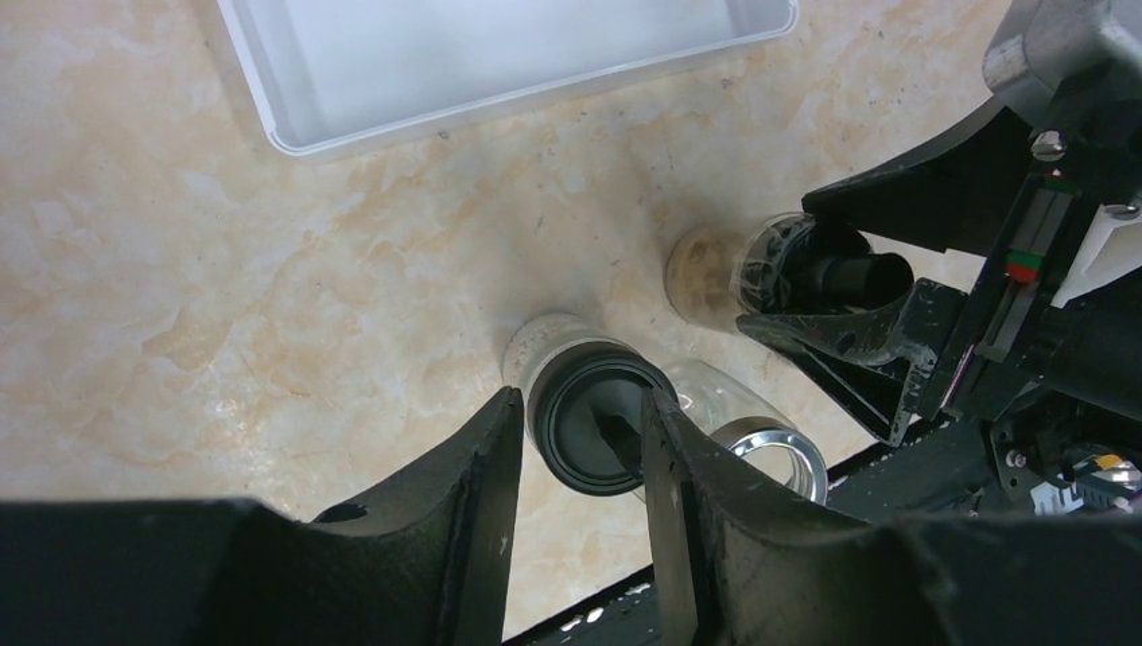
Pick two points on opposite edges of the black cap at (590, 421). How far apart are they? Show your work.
Actual span ≈ 6.1 cm
Edges: (565, 485), (622, 346)
Span in the image = √((622 - 565)² + (485 - 346)²) = 150 px
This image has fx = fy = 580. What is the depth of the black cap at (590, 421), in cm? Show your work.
Depth = focal length · actual span / span in the image = 580 · 6.1 / 150 = 23.6 cm
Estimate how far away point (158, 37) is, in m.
0.270
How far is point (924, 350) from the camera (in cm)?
16.2
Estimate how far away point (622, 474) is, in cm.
24.2
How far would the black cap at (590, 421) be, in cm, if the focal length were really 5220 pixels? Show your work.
Depth = focal length · actual span / span in the image = 5220 · 6.1 / 150 = 212.3 cm
